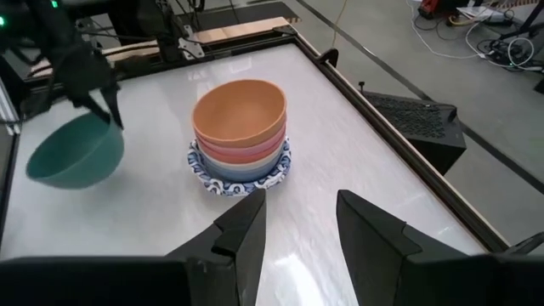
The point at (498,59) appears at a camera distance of 2.41 m.
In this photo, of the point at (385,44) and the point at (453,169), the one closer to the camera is the point at (453,169).
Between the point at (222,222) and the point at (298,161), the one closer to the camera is the point at (222,222).
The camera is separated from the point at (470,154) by 1.71 m.
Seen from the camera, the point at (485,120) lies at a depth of 1.92 m.
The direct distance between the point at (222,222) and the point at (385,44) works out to 2.95 m.
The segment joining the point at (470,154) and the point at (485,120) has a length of 0.42 m.
